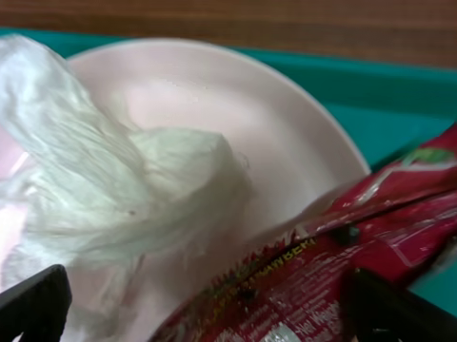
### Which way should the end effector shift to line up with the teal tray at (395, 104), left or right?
right

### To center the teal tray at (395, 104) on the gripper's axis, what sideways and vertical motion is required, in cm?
8.0 right; 4.2 up

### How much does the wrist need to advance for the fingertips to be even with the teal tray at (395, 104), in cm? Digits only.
5.9

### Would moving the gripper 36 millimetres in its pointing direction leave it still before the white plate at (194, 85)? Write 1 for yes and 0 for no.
1

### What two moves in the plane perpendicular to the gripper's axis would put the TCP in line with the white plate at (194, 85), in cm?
0.6 left; 4.9 up

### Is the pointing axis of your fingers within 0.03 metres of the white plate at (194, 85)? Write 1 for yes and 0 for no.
0

